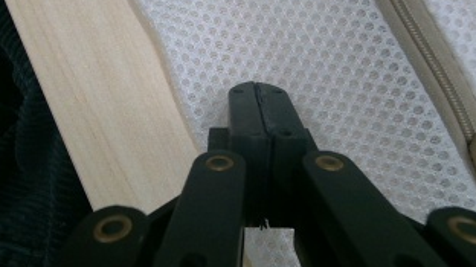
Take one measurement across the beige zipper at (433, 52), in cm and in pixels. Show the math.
Actual size ≈ 1.3 cm
Endpoints: (412, 64), (447, 45)
Size in pixels = √((447 − 412)² + (64 − 45)²) = 40 px
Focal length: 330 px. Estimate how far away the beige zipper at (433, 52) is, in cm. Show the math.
Distance = focal length × actual size ÷ size in pixels = 330 × 1.3 ÷ 40 = 10.7 cm
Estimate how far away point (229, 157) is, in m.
0.066
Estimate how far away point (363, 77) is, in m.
0.109
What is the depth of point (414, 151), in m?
0.104
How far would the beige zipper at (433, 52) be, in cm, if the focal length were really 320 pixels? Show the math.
Distance = focal length × actual size ÷ size in pixels = 320 × 1.3 ÷ 40 = 10.4 cm
